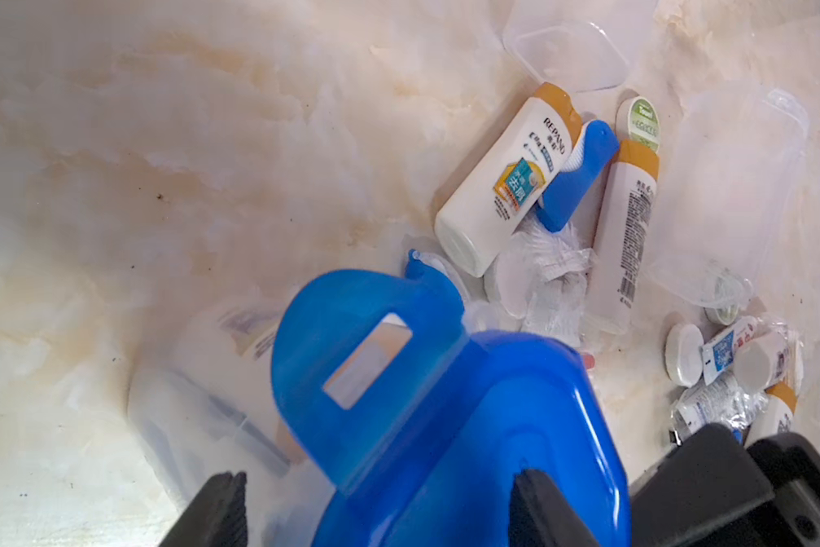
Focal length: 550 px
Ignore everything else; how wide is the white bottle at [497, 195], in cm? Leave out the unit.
3.9
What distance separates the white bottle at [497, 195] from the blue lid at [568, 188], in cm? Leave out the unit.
7.8
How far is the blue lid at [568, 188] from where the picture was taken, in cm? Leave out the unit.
33.8
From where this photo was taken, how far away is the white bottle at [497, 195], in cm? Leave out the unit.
28.4
